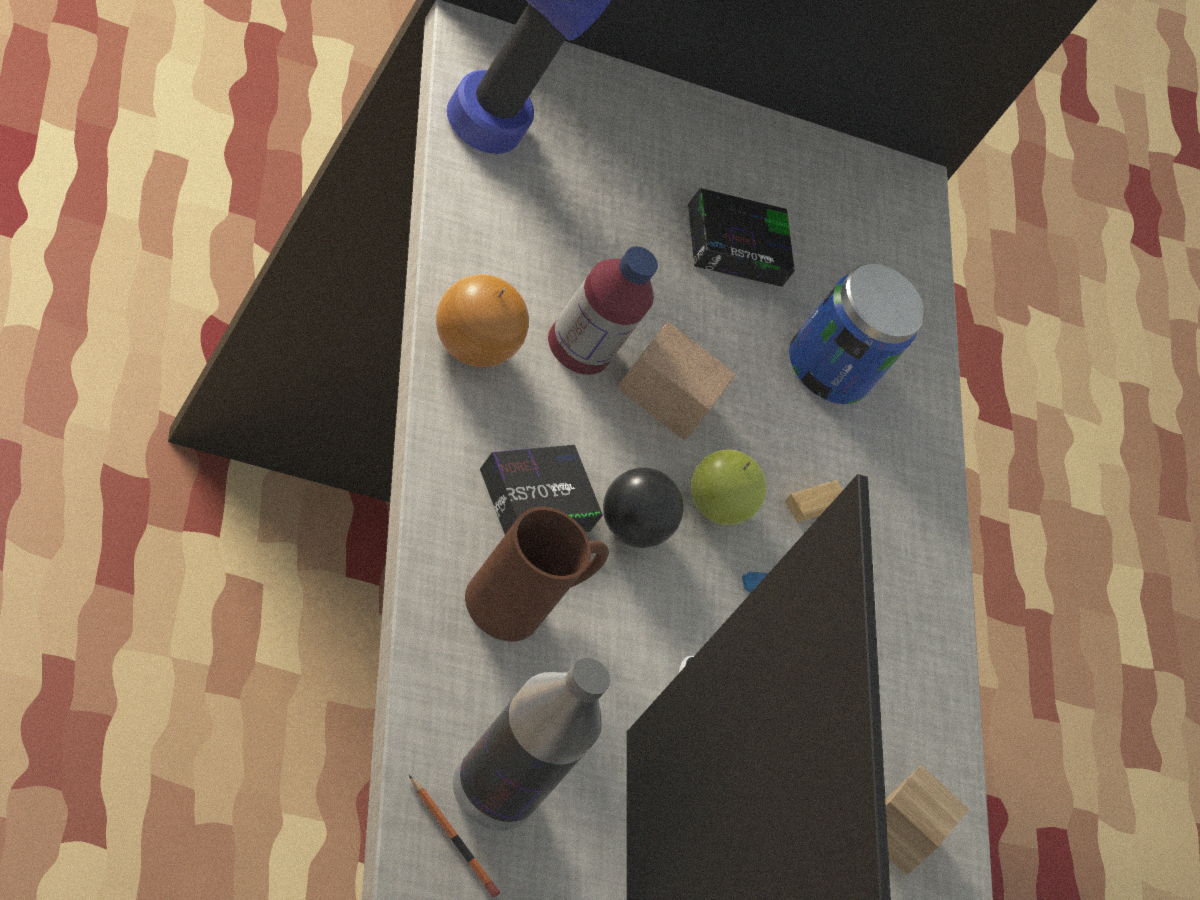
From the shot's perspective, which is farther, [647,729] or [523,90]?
[523,90]

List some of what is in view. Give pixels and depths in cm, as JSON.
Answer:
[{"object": "pencil", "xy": [456, 839], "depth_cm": 235.1}, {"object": "bottle", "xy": [531, 745], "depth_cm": 228.7}]

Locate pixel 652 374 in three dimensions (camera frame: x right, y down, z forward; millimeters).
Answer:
(45, -64, 2650)

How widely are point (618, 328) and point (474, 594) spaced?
0.288 metres

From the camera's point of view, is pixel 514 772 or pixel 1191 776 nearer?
pixel 514 772

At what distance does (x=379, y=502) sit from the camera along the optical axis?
11.436ft

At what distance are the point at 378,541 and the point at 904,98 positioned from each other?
0.857 m

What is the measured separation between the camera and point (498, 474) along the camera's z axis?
2.540 metres

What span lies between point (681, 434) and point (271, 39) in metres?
1.318

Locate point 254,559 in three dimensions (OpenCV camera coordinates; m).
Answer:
(-0.374, 0.119, 3.371)

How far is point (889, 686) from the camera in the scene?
262.6 cm

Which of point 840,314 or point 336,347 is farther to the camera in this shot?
point 336,347

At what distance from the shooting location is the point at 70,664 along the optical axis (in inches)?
126.04

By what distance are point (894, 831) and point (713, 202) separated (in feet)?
2.072

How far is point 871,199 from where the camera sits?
9.679 feet

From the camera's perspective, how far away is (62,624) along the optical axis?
10.576 feet

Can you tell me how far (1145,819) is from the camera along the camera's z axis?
12.178 ft

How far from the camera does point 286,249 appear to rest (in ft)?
10.303
